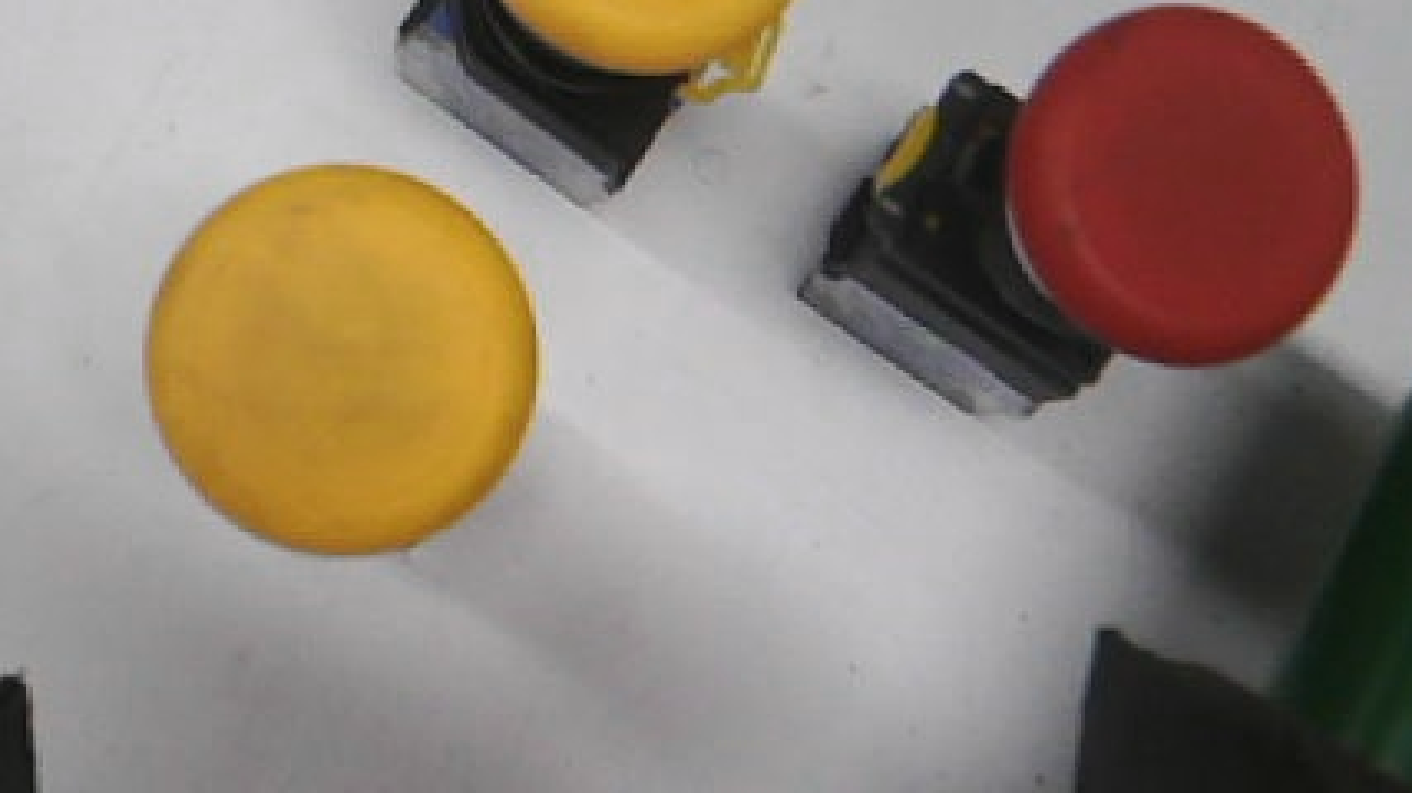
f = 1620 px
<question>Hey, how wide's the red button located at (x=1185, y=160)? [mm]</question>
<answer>38 millimetres</answer>
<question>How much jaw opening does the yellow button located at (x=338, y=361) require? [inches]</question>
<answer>1.5 inches</answer>
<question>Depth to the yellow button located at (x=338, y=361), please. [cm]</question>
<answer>15.7 centimetres</answer>
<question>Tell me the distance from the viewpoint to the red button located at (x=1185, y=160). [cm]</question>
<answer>17.3 centimetres</answer>
